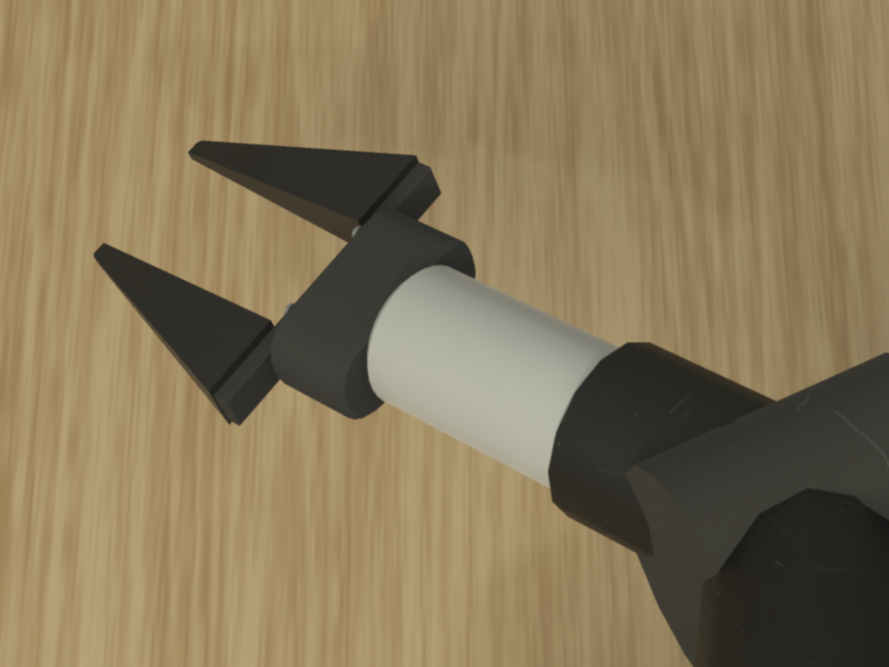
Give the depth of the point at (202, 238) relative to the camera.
883 millimetres
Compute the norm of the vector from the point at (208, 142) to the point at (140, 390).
141 millimetres
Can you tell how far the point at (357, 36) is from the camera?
927 millimetres
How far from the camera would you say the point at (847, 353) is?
864 millimetres
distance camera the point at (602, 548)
827 millimetres
